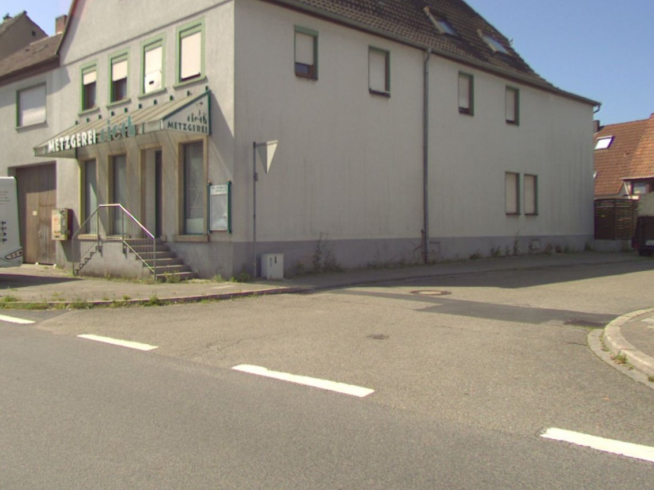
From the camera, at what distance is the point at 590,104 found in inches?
1091

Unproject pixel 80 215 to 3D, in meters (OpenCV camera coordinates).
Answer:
(-8.00, -0.91, 17.80)

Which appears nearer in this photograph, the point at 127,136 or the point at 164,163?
the point at 127,136

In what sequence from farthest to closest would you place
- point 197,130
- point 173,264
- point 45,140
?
point 45,140 > point 173,264 > point 197,130

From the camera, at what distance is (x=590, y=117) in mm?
27789

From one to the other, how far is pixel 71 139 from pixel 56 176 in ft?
14.0

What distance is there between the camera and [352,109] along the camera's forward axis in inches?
645

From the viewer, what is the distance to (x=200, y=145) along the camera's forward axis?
14.4m

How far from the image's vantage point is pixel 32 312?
968 cm

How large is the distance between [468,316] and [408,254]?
925cm

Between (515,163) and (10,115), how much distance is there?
19369 millimetres

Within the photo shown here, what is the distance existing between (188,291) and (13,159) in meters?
12.9

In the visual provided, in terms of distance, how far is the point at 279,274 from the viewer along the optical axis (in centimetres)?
1396

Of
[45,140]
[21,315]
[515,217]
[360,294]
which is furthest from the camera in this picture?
[515,217]

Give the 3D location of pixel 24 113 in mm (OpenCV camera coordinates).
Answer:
(-11209, -4719, 19892)

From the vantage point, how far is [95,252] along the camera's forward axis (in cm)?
1486

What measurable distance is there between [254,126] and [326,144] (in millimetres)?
2537

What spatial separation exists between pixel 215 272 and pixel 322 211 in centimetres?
348

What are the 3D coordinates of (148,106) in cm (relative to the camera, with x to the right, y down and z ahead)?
(-499, -375, 1542)

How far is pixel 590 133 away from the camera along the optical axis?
91.3 ft

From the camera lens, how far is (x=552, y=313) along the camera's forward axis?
942 centimetres

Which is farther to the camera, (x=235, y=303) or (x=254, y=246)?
(x=254, y=246)
